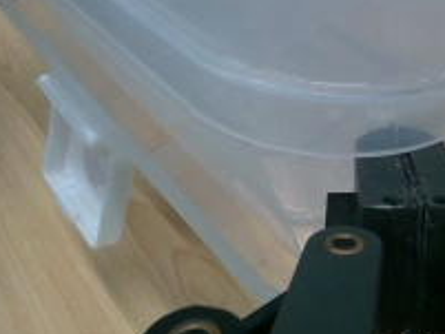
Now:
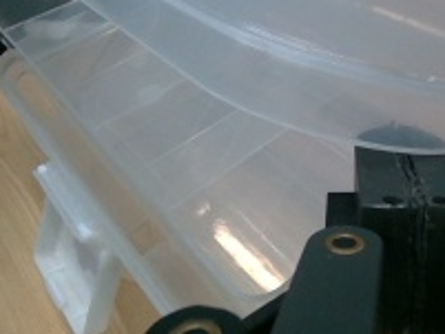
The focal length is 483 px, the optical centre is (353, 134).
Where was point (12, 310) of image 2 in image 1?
[25, 232]
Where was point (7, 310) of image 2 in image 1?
[21, 232]
